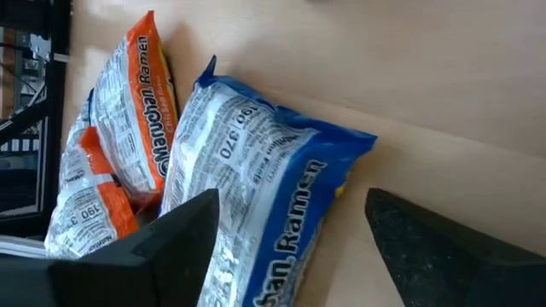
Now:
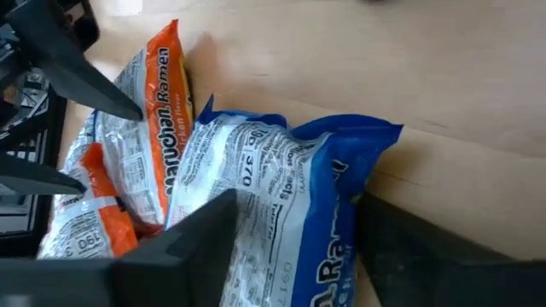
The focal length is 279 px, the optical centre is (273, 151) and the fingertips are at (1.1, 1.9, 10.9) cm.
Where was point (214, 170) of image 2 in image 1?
[204, 136]
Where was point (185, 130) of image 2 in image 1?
[168, 107]
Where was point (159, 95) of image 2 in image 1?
[141, 77]
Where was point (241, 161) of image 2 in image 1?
[225, 133]
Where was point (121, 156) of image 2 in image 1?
[114, 135]
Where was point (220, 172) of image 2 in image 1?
[206, 138]
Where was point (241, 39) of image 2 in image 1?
[210, 28]
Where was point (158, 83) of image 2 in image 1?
[139, 67]
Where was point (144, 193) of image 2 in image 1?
[136, 164]
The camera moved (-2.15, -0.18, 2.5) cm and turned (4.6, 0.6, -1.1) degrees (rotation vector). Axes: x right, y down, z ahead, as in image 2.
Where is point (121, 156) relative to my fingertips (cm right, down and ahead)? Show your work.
Match in image 1: (114, 135)
Lens distortion: small, but there's too little parallax to triangulate reliably
Estimated depth ~ 16.7 cm
Right of the camera = (x - centre x) * depth / focal length = (121 - 273) * 16.7 / 279 = -9.1 cm
Down from the camera = (y - centre y) * depth / focal length = (156 - 151) * 16.7 / 279 = 0.3 cm
Offset = (right, down, depth) - fingertips = (-9.1, 0.3, 16.7) - (1.1, 1.9, 10.9) = (-10.2, -1.6, 5.8) cm
Between the fingers? no
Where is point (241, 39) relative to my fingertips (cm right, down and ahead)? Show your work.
Match in image 1: (210, 28)
Lens distortion: small
Without the rotation = (210, 28) rotated by (-4.6, -0.6, 1.1) degrees = (211, 52)
Parallax in x = 211 - 241 = -30 px
Pixels from centre = 211 - 273 = -62 px
Depth = (focal length * move right - pixels from centre * move ahead) / parallax = (279 * (-2.15) - (-62) * 2.5) / (-30) = (-599.85 - (-155)) / (-30) = -444.85 / (-30) = 14.8 cm
Right of the camera = (x - centre x) * depth / focal length = (241 - 273) * 14.8 / 279 = -1.7 cm
Down from the camera = (y - centre y) * depth / focal length = (39 - 151) * 14.8 / 279 = -5.9 cm
Offset = (right, down, depth) - fingertips = (-1.7, -5.9, 14.8) - (1.1, 1.9, 10.9) = (-2.8, -7.8, 3.9) cm
Between the fingers? no
